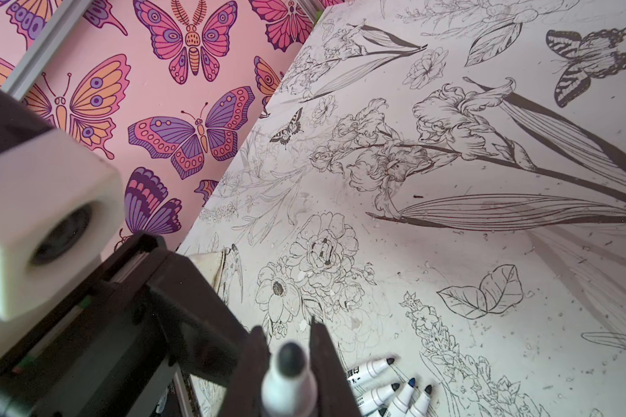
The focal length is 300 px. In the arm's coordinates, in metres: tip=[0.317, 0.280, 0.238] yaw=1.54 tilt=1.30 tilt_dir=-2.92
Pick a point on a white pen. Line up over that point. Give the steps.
White pen: at (288, 393)
Spot straight below the gripper: (288, 344)
Gap right in the image: about 0.021 m
Gap up in the image: about -0.016 m
Image right, in the arm's axes = (cos(yaw), sin(yaw)) = (cos(1.54), sin(1.54)) = (0.031, 1.000)
Image up, in the arm's axes = (-sin(yaw), cos(yaw)) = (-1.000, 0.031)
Move = gap right * image right + gap up * image up = 0.021 * (0.031, 1.000) + (-0.016) * (-1.000, 0.031) = (0.017, 0.021) m
Goal = tip + move = (0.317, 0.280) + (0.017, 0.021) = (0.334, 0.301) m
Length of the move = sqrt(0.017^2 + 0.021^2) = 0.027 m
Lined up before the move (within 0.02 m)? 0.027 >= 0.02, so no
